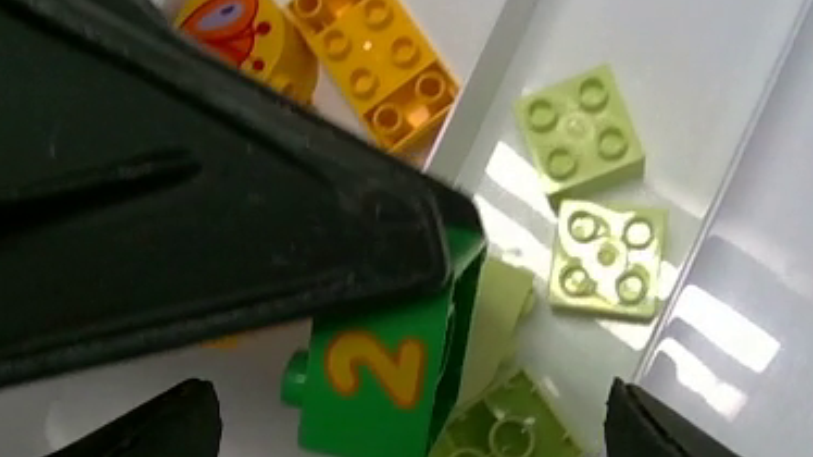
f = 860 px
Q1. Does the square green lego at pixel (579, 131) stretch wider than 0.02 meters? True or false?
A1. true

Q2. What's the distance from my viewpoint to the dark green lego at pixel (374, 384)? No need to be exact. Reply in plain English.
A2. It's roughly 0.12 meters from the lens.

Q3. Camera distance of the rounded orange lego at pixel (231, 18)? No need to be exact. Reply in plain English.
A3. Looks like 0.27 meters.

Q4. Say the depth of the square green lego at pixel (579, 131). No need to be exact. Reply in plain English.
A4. 0.25 meters or so.

